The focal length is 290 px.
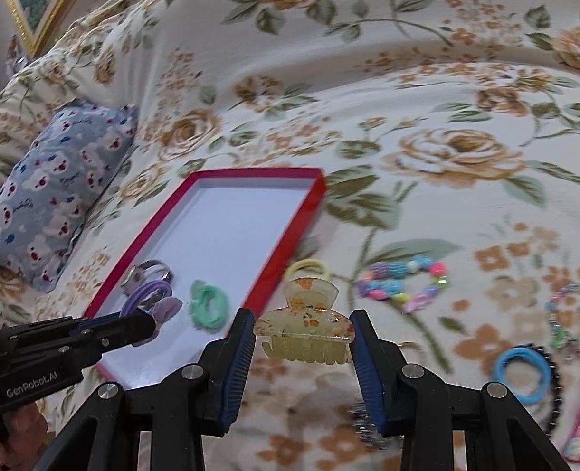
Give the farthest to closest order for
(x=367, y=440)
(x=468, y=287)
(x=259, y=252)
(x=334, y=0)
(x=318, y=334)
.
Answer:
(x=334, y=0), (x=259, y=252), (x=468, y=287), (x=367, y=440), (x=318, y=334)

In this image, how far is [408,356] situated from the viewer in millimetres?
167

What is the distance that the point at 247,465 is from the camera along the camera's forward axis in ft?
0.474

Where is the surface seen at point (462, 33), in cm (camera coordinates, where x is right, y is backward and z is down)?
(28.7, -34.2, -34.4)

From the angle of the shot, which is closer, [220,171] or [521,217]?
[521,217]

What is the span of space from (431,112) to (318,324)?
0.360m

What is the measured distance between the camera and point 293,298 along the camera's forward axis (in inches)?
5.06

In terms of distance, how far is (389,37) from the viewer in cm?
40.0

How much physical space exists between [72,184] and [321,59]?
0.630 metres

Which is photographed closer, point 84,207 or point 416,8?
point 416,8

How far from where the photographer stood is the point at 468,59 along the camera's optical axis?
36.8cm

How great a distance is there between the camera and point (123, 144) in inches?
27.24

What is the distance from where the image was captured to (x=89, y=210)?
25.47 inches

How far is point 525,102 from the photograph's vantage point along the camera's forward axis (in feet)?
0.935

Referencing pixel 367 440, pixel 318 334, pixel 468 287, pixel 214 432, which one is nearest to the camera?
pixel 214 432

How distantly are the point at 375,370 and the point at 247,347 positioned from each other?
48mm

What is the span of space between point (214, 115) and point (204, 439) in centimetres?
58.6

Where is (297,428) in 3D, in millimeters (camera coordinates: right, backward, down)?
(4, -157, 122)

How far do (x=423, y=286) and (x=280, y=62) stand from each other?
483mm

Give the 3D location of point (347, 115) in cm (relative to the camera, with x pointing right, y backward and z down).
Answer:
(8.7, -41.6, -18.5)

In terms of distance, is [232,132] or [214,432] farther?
[232,132]

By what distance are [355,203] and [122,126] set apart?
0.721m

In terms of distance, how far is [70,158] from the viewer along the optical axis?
56.6 centimetres
